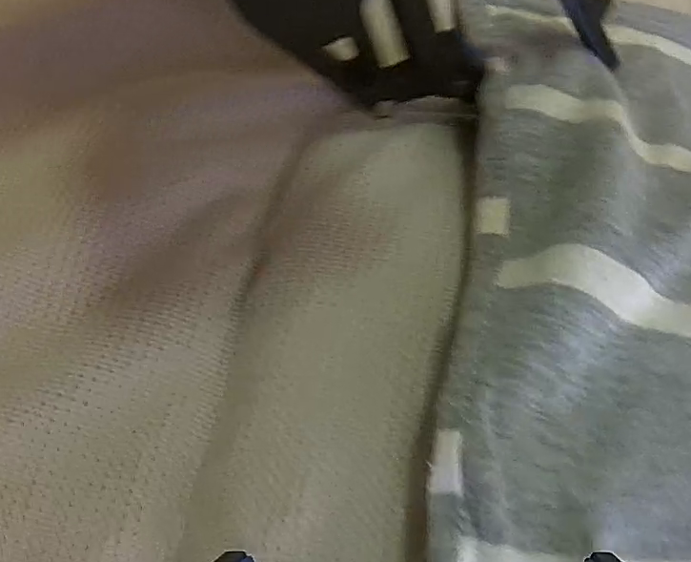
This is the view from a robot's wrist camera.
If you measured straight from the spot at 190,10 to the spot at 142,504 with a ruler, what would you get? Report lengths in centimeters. 17.1
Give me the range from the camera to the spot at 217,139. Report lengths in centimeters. 20.9
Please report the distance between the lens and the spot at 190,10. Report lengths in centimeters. 23.9
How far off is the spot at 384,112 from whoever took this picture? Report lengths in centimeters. 22.1
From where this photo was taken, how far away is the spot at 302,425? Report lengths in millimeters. 167
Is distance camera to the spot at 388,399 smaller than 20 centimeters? yes
